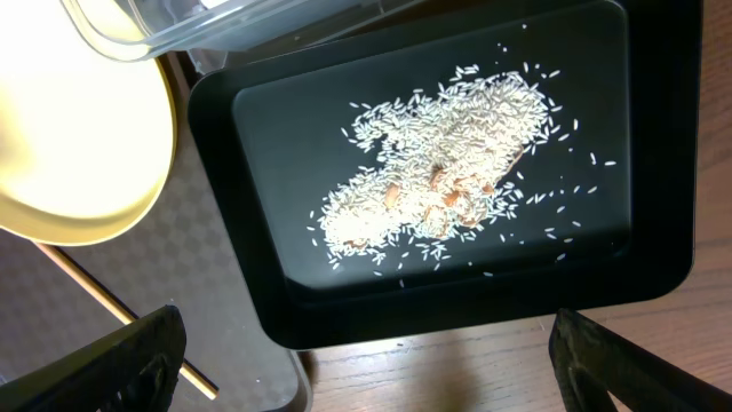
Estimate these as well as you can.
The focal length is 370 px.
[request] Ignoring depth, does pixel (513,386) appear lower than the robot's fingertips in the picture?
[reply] yes
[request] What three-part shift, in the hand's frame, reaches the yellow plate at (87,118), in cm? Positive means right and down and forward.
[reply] [-19, -2, 18]
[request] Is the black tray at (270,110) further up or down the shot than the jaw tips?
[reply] up
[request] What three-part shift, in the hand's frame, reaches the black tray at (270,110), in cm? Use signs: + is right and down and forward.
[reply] [-6, -3, 18]
